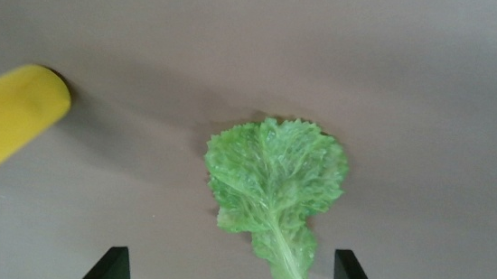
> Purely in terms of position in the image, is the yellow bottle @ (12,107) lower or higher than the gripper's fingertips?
higher
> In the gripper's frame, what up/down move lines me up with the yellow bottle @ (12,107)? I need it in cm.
up 6.6
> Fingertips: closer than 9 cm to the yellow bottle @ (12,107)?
no
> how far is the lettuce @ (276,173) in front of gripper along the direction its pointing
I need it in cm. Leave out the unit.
10.9
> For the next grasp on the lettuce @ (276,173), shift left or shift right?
right
